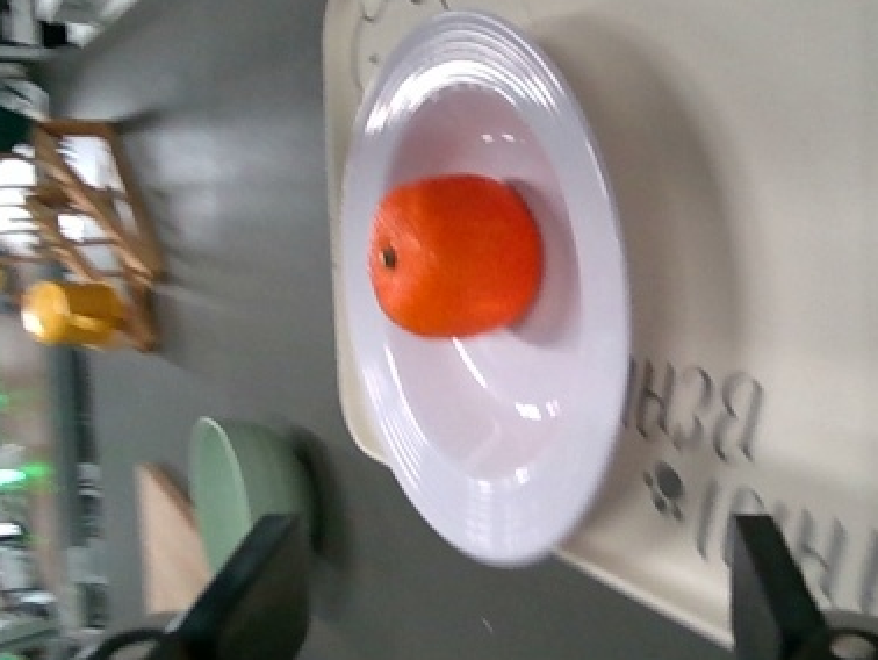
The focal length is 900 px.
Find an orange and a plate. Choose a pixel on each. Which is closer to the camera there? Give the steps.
Orange: pixel (454, 238), depth ≈ 33.9 cm
Plate: pixel (500, 419), depth ≈ 41.0 cm
Depths: 33.9 < 41.0
Answer: orange
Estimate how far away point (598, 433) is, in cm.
30.6
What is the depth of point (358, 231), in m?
0.47
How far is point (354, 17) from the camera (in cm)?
51.4
